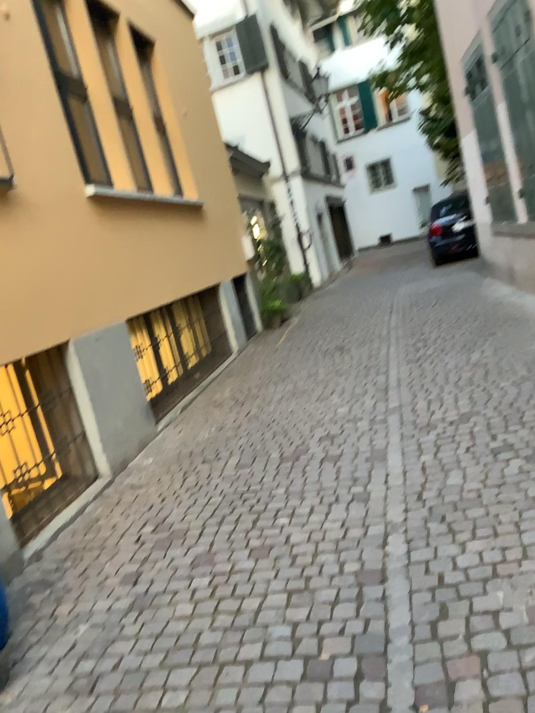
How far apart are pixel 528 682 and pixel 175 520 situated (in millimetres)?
2149

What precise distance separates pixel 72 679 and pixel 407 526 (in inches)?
59.3

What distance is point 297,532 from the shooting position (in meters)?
3.18

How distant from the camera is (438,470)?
3.54 meters

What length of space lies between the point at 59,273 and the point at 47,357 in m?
0.60

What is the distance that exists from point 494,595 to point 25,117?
161 inches

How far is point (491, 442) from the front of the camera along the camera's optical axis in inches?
146

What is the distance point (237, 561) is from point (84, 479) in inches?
74.7

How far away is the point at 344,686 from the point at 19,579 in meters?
1.88

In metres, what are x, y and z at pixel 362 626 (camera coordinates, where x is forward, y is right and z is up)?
(2.35, 0.34, -0.95)

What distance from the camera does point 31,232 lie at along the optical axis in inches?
170

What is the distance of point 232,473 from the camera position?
13.8ft

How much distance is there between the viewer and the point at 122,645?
8.39 feet

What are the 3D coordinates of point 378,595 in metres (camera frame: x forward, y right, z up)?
(2.52, 0.42, -0.90)

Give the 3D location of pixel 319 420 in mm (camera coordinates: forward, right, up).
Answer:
(4955, 386, -475)

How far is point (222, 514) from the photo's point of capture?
3.59m

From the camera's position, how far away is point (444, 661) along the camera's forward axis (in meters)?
2.07

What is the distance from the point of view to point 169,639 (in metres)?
2.54

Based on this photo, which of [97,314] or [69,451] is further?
[97,314]
